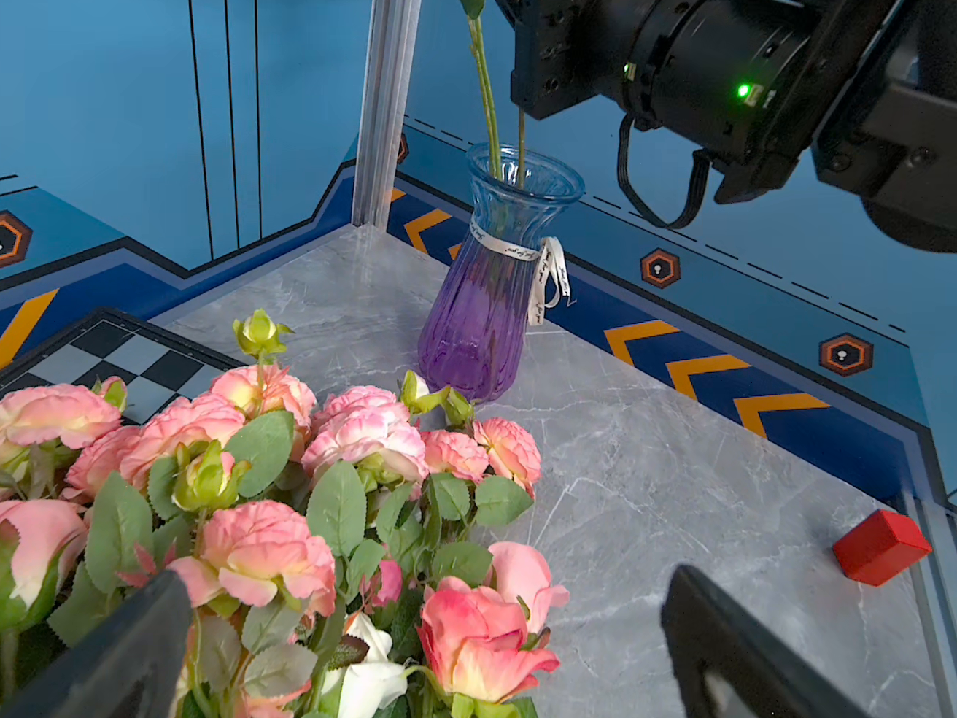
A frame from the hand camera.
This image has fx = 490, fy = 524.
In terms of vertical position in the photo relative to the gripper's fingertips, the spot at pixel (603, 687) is further down.
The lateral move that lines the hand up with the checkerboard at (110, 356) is 26.7 cm to the left.
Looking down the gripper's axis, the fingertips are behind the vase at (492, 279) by 33.4 cm.
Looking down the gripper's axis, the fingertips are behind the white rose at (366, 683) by 8.3 cm.
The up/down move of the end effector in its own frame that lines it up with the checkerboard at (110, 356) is 12.6 cm down.
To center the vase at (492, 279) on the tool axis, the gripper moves 5.4 cm to the right and 7.9 cm down.
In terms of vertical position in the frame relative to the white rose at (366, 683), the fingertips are further up.
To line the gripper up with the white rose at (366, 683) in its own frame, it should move 3.3 cm to the left and 18.4 cm down.
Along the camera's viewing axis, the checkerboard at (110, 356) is 41.0 cm out.
